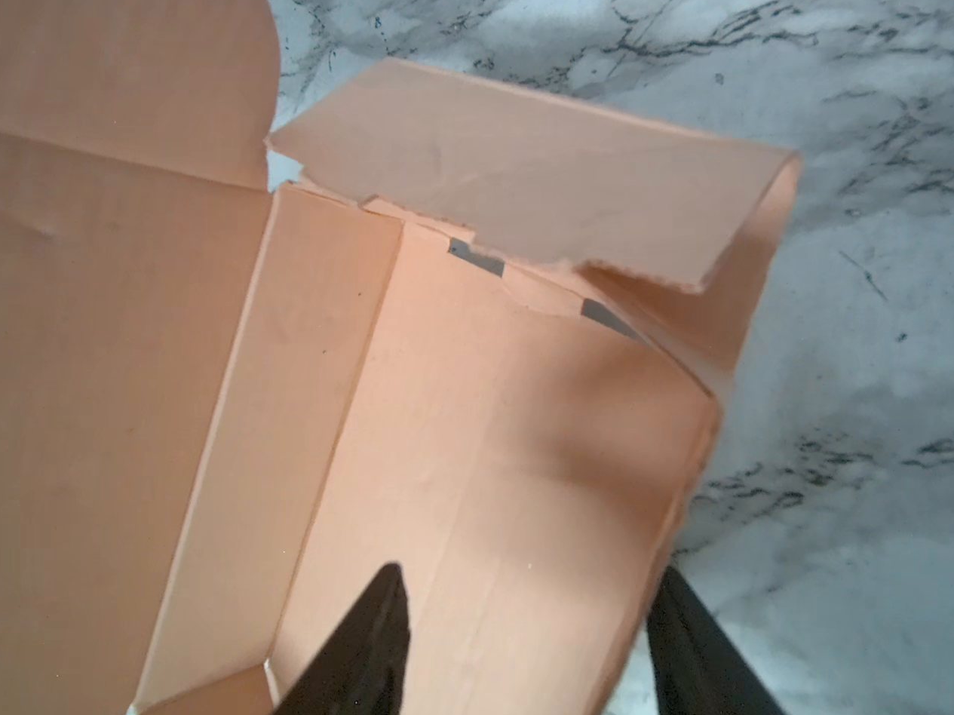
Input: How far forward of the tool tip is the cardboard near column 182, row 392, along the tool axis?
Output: The cardboard near column 182, row 392 is 32 mm ahead.
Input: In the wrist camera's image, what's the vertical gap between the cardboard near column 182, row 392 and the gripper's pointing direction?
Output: Go 21 mm up.
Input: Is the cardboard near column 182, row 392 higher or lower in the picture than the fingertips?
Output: The cardboard near column 182, row 392 is higher in the picture.
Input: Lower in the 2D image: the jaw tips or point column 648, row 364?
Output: The jaw tips are lower in the 2D image.
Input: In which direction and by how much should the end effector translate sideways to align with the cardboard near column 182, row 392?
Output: Around 80 mm left.
